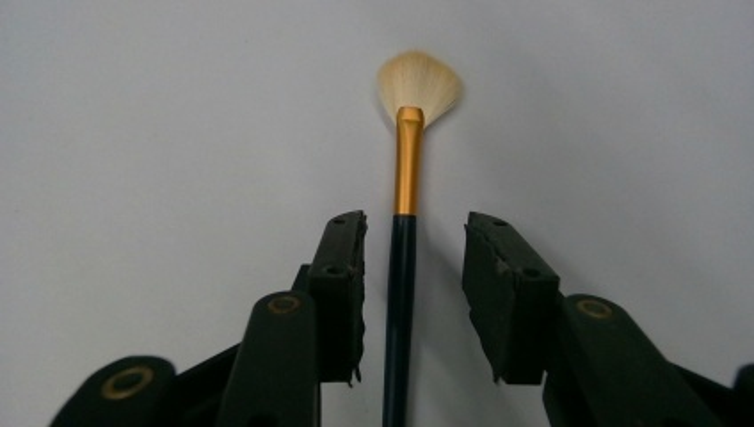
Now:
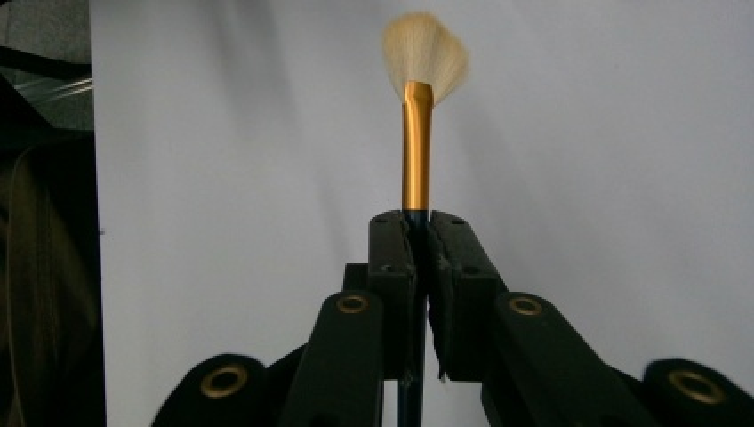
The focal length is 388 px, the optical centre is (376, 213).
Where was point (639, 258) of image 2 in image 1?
[357, 200]
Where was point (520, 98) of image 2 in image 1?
[183, 18]
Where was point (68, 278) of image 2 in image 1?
out of view
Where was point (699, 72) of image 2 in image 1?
out of view
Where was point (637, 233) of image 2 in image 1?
[351, 166]
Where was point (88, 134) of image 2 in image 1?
out of view
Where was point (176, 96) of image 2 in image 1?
out of view
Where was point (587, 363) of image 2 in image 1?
on the gripper
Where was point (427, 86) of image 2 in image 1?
moved
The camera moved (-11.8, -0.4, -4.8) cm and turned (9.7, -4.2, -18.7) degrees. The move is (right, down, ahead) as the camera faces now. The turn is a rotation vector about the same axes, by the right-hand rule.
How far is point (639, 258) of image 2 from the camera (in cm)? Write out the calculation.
In image 1: (357, 200)
Lens distortion: small
With the camera's turn undone = (357, 200) rotated by (-9.7, 4.2, 18.7) degrees = (379, 264)
Parallax in x = 379 - 639 = -260 px
Pixels from centre = 379 - 376 = 3 px
Depth = (focal length * move right - pixels from centre * move ahead) / parallax = (388 * (-11.8) - 3 * (-4.8)) / (-260) = (-4578.4 - (-14.4)) / (-260) = -4564 / (-260) = 17.6 cm
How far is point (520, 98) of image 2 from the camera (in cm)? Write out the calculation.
In image 1: (183, 18)
Lens distortion: small
With the camera's turn undone = (183, 18) rotated by (-9.7, 4.2, 18.7) degrees = (284, 57)
Parallax in x = 284 - 520 = -236 px
Pixels from centre = 284 - 376 = -92 px
Depth = (focal length * move right - pixels from centre * move ahead) / parallax = (388 * (-11.8) - (-92) * (-4.8)) / (-236) = (-4578.4 - 441.6) / (-236) = -5020 / (-236) = 21.3 cm
